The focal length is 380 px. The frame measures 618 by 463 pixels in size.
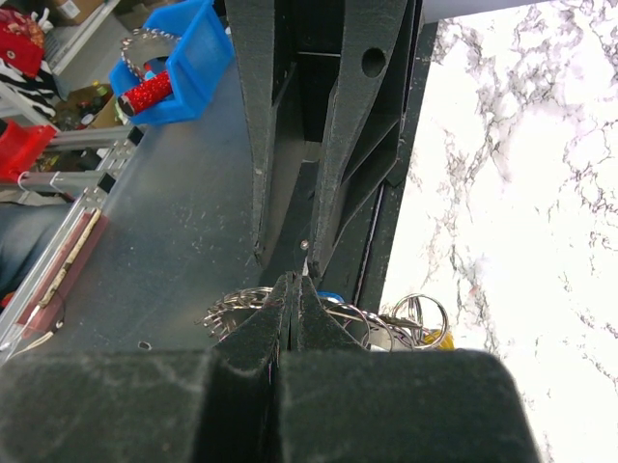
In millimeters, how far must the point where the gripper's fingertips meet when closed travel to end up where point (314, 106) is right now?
87

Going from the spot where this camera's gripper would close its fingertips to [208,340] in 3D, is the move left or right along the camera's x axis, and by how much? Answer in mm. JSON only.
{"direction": "left", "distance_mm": 119}

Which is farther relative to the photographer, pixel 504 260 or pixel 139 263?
pixel 139 263

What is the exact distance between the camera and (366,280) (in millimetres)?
427

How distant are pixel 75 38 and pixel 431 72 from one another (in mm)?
1961

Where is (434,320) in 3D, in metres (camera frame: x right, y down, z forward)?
(0.122, 0.087, 0.376)

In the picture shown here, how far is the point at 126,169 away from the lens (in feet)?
2.35

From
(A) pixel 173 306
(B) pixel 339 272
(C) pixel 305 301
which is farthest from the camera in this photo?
(A) pixel 173 306

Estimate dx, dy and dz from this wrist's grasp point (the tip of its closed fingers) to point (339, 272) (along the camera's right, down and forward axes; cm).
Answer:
(3.8, 2.6, 29.4)

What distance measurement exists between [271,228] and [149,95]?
612mm

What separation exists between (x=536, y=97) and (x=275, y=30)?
45.5 centimetres

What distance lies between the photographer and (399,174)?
49.0 cm

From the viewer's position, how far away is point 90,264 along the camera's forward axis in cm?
60.9

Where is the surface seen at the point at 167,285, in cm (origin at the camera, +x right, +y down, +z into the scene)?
(-20.0, 7.2, 52.6)

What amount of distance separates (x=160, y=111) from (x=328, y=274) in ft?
1.54

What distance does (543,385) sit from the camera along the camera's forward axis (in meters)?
0.32

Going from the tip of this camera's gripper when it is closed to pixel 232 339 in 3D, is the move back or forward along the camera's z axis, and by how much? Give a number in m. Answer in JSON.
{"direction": "back", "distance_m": 0.062}

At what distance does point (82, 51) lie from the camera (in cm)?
213.9

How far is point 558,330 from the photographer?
332mm

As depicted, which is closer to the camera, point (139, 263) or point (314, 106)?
point (314, 106)

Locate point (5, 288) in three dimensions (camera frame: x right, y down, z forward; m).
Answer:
(-0.650, 0.118, 0.795)

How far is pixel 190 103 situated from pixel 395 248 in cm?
47.3

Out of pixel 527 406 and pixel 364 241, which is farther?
pixel 364 241

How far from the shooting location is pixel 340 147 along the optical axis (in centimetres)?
13.8

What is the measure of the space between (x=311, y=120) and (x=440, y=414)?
173mm

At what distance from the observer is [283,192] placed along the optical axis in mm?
167

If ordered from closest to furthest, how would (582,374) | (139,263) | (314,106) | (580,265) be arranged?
1. (314,106)
2. (582,374)
3. (580,265)
4. (139,263)
